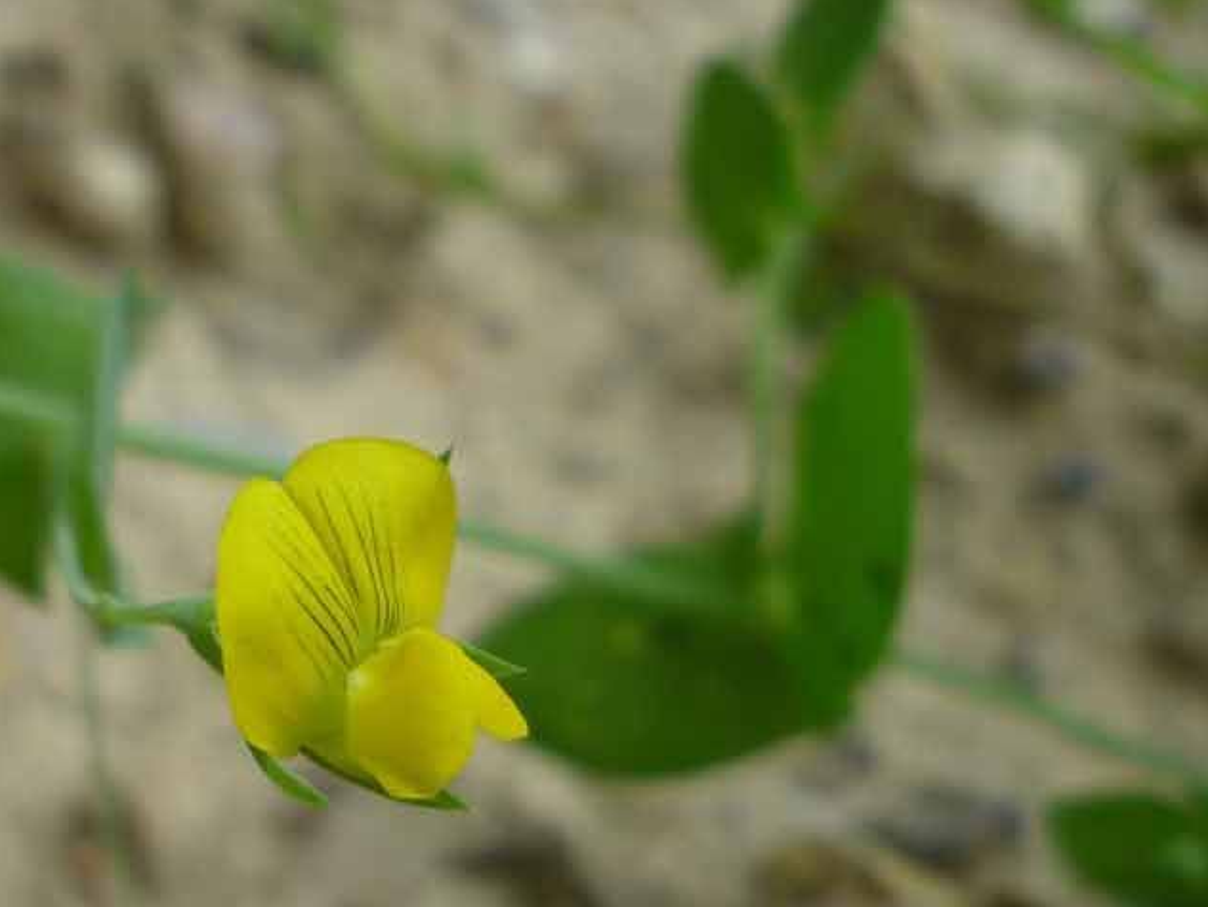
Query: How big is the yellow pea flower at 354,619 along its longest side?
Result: Approximately 1.1 cm
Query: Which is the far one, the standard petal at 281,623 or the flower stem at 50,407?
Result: The flower stem
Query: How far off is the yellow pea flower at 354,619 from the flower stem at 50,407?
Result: Approximately 2.3 cm
